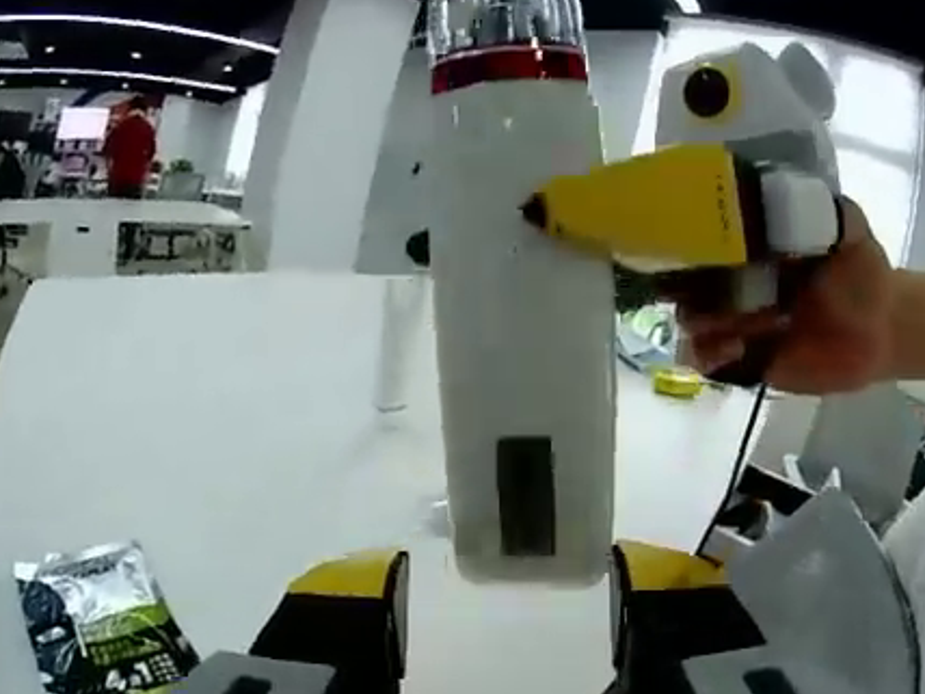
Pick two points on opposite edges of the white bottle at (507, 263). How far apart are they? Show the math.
True span ~ 3.3 cm
Edges: (430, 269), (588, 257)
Span in the image = sqrt((588 - 430)**2 + (269 - 257)**2) = 158 px
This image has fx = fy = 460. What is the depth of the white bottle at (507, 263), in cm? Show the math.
Distance = focal length * true span / span in the image = 460 * 3.3 / 158 = 9.6 cm
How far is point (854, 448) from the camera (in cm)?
109.0
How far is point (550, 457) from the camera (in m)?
0.09
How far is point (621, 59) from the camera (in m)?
2.60
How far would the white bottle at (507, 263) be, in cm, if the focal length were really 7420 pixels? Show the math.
Distance = focal length * true span / span in the image = 7420 * 3.3 / 158 = 155.0 cm
